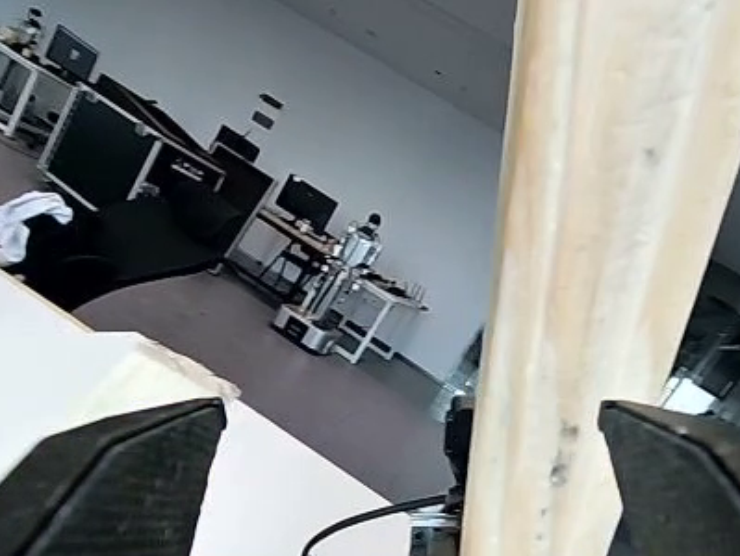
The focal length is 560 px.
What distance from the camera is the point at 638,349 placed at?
0.13 metres

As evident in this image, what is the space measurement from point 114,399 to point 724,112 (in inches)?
25.29

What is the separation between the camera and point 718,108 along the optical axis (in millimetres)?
114

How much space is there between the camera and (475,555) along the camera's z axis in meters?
0.17

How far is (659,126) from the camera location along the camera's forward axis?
11.6 cm

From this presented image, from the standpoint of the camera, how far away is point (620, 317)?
0.424 feet

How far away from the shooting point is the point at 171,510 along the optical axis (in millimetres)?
78

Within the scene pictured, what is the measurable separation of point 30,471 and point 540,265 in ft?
0.34

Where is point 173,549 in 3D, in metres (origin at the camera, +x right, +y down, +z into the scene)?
(-0.029, 0.039, 0.078)

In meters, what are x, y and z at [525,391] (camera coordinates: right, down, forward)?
(0.041, 0.030, 0.144)

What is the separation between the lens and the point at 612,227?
123 millimetres

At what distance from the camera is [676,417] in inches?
2.88

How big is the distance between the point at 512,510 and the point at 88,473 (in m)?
0.13

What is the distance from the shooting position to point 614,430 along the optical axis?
8.8 cm

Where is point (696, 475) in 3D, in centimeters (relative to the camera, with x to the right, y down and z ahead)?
(4.0, 2.4, 6.3)
